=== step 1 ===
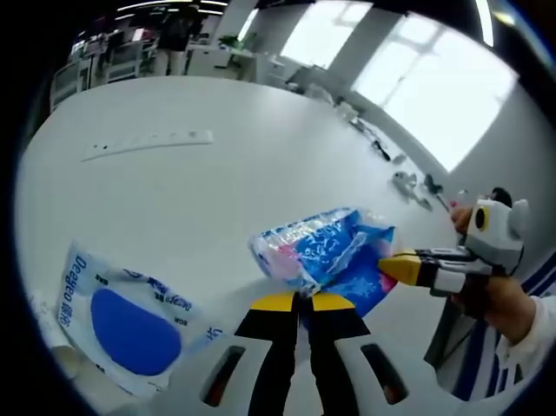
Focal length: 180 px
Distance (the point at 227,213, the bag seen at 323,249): 158 millimetres.
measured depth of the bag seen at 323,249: 144 millimetres.
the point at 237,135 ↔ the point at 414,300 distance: 531 millimetres.
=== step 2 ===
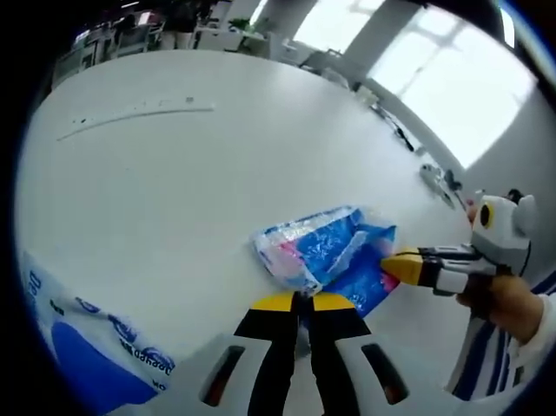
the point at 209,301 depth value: 106 millimetres.
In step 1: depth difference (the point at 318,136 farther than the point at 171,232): 389 millimetres.
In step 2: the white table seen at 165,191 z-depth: 132 millimetres.
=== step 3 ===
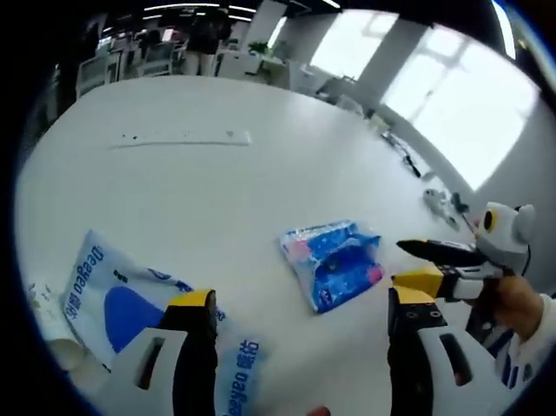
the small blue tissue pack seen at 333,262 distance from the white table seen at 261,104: 530 millimetres.
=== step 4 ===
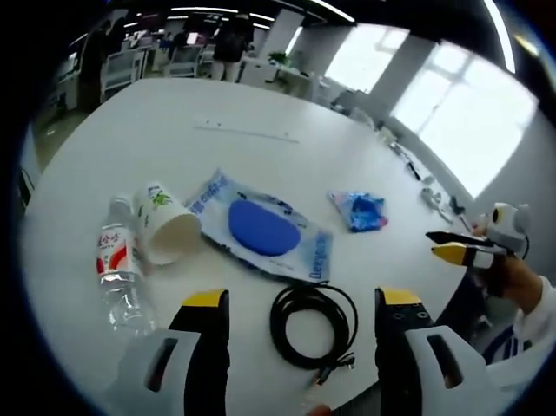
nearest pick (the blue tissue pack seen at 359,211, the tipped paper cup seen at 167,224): The tipped paper cup.
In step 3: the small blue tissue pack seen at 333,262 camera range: 216 millimetres.
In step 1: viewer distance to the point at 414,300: 296 millimetres.
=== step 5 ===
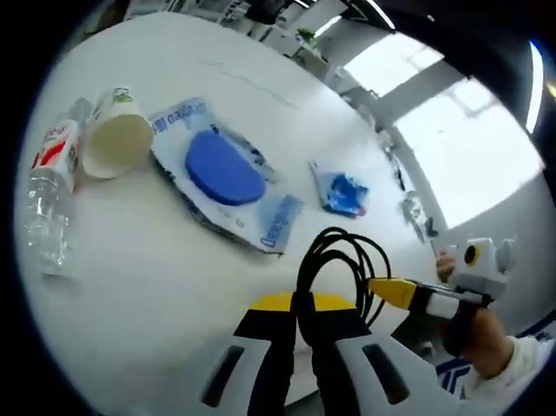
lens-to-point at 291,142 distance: 332 millimetres.
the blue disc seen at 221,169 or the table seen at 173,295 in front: The table.
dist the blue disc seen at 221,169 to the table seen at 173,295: 139 millimetres.
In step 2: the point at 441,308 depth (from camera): 210 millimetres.
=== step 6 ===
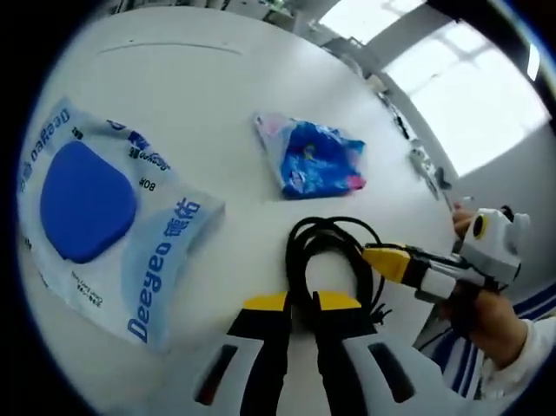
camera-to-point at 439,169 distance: 931 millimetres.
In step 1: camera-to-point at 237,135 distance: 379 millimetres.
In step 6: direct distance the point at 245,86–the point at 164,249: 225 millimetres.
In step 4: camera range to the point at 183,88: 511 millimetres.
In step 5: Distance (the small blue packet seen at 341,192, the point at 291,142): 137 millimetres.
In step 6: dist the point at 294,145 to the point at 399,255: 141 millimetres.
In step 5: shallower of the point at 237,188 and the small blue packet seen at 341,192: The point at 237,188.
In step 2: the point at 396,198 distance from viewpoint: 315 millimetres.
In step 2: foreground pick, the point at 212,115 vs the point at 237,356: The point at 237,356.
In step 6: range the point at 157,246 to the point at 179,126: 109 millimetres.
